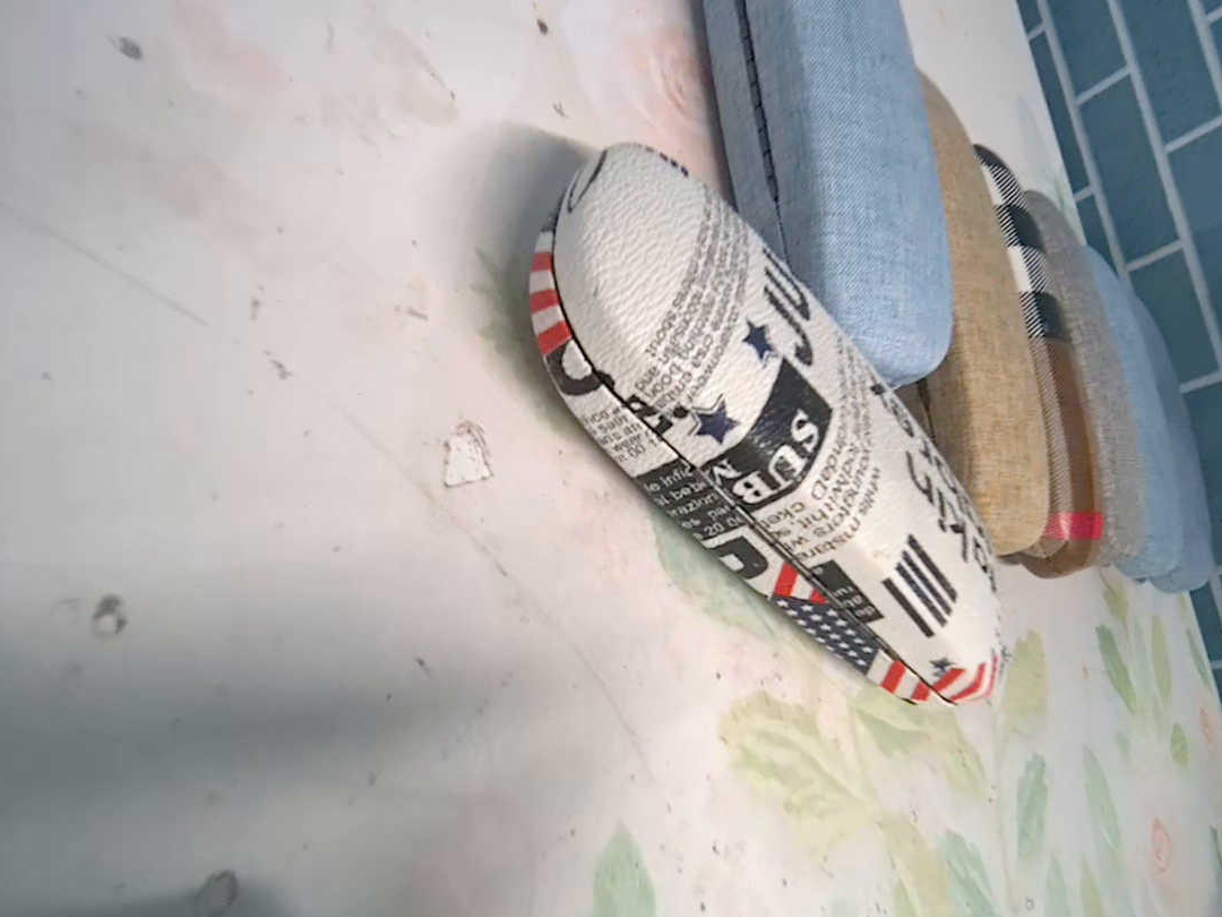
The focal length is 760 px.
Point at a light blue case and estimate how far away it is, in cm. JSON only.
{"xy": [812, 58], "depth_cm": 19.6}
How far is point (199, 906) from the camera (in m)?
0.096
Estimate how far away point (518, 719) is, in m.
0.133
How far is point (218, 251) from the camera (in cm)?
11.4
